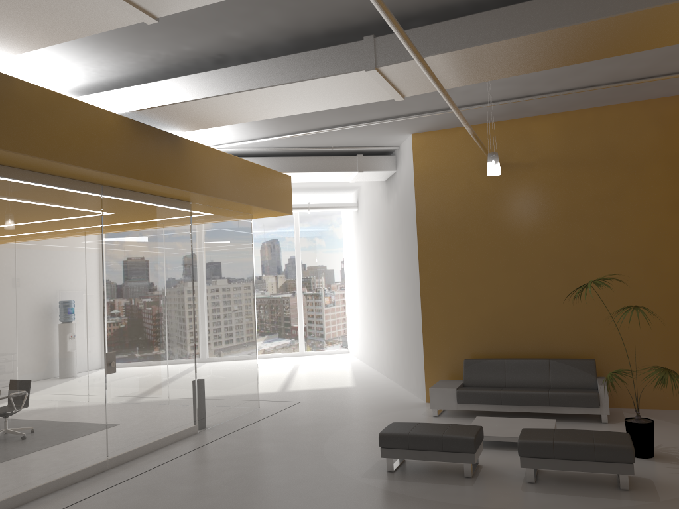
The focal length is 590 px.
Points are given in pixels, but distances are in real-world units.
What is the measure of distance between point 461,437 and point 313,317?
11.9m

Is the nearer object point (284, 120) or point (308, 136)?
point (284, 120)

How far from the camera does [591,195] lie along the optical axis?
8872 mm

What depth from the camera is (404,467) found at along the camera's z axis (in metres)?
6.28

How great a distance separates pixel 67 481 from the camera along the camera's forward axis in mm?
6178

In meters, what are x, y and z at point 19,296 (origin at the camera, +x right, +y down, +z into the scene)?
(-3.15, 0.42, 5.80)

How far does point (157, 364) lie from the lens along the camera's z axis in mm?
7611

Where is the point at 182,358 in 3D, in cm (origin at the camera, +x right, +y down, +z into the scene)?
(-217, 144, 808)

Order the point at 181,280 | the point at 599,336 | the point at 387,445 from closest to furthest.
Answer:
1. the point at 387,445
2. the point at 181,280
3. the point at 599,336

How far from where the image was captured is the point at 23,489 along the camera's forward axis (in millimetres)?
5699

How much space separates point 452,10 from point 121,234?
4548mm

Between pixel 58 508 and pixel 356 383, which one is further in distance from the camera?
pixel 356 383

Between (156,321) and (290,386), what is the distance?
4.87 metres

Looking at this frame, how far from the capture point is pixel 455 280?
377 inches

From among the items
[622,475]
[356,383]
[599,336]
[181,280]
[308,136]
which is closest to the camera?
[622,475]

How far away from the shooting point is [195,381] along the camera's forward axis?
27.4 ft

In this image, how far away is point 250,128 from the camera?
9207mm

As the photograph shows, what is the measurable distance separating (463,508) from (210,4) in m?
4.93

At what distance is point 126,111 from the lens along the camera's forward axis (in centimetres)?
668

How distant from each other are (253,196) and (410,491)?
17.1ft

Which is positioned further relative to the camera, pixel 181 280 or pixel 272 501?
pixel 181 280

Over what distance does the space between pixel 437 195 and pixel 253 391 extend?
176 inches

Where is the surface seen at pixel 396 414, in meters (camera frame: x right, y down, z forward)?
(0.87, 2.42, 8.89)
